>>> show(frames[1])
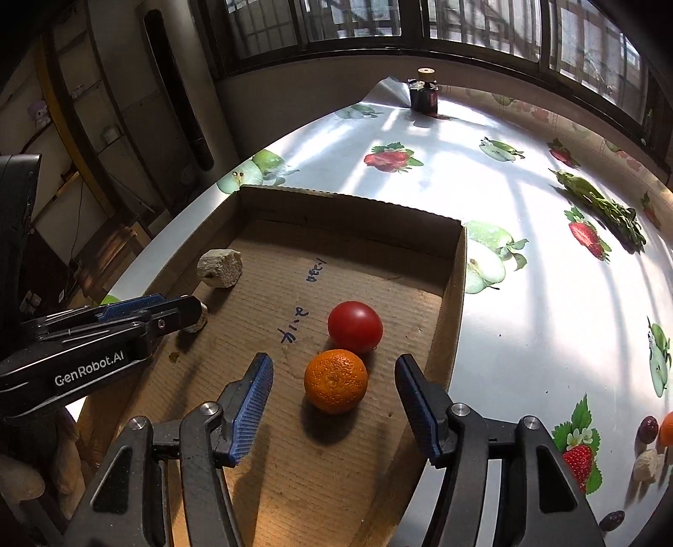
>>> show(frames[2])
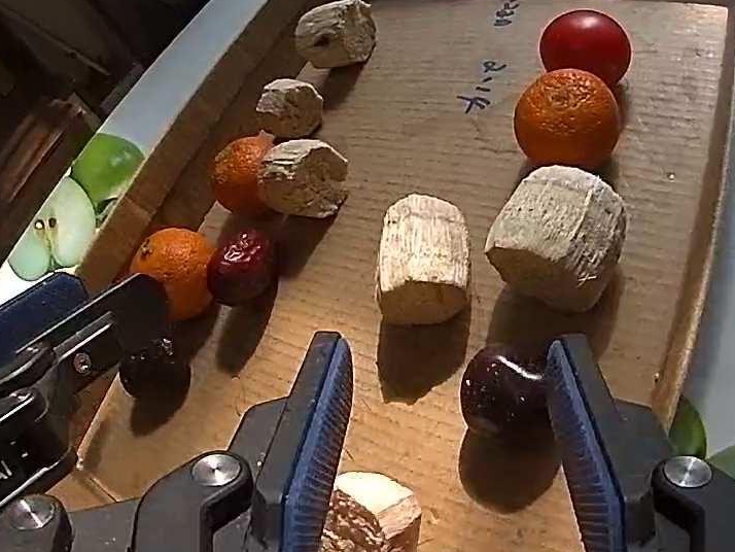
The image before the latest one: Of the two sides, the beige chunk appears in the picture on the left.
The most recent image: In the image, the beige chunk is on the right.
